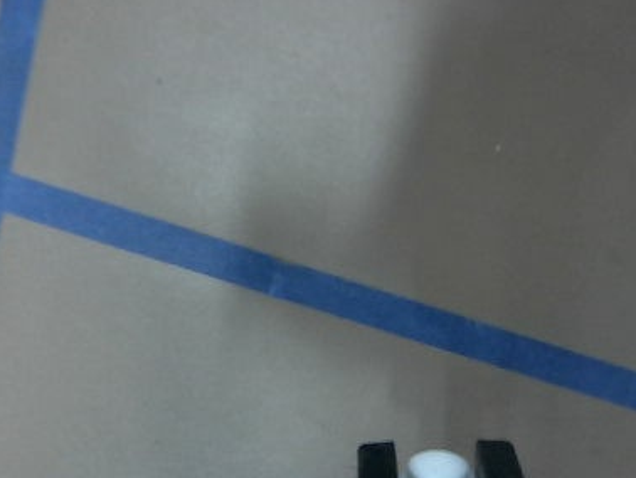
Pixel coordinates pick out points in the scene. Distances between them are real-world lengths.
What is the direct line distance between point (382,84) and point (276,197)? No need to be exact. Use a full sentence.
A straight line from point (382,84) to point (276,197) would be 36 millimeters long.

Need depth of point (382,84) from the camera. No need to be exact. Use a full sentence.
From where the picture was taken, point (382,84) is about 173 millimeters away.

What's the range from the camera to point (266,22)? No need to be exact. Use a full sentence.
From the viewpoint of this photo, point (266,22) is 172 millimeters away.

Along the viewing direction, how far away is point (519,34)? No need to be exact. Use a full sentence.
Point (519,34) appears at a camera distance of 167 millimeters.

From this vantage point, how far off is point (488,413)? No need to be exact. Use a full sentence.
In this image, the depth of point (488,413) is roughly 196 millimeters.

Distance of point (566,364) from the lens? No need to be exact. Use a full sentence.
Measured from the camera, point (566,364) is 190 millimeters away.

Point (276,197): less than 80 millimeters from camera? Answer yes or no.
No

